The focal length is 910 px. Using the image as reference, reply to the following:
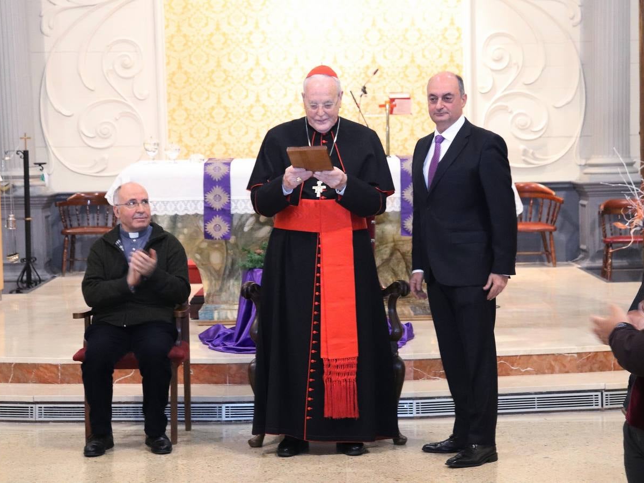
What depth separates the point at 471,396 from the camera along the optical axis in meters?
4.23

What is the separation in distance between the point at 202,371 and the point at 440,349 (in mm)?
1826

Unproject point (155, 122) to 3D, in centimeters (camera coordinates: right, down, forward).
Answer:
(-178, -128, 971)

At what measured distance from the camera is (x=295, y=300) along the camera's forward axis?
14.6ft

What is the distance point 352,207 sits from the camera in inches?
168

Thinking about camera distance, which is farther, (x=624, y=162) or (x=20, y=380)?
(x=624, y=162)

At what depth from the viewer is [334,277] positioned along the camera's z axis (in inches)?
173

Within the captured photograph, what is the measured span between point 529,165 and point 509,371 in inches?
179

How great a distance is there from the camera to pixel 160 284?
15.0ft

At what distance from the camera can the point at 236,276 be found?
6.84 m

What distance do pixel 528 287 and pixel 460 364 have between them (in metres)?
4.18

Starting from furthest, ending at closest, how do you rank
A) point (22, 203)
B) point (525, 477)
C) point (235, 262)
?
point (22, 203), point (235, 262), point (525, 477)

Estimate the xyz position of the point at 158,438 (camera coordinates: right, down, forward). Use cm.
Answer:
(-83, 100, 460)

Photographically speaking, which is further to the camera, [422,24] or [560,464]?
[422,24]

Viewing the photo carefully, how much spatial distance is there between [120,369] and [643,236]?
15.2ft

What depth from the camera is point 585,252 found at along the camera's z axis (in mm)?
9555

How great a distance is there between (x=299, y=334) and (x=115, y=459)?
110 centimetres

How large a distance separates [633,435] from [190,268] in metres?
5.50

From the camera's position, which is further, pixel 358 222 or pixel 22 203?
pixel 22 203

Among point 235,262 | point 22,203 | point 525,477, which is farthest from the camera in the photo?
point 22,203

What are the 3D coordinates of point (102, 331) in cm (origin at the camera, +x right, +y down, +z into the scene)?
(-112, 46, 462)

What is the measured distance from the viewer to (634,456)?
288 centimetres

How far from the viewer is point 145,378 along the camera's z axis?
15.0ft
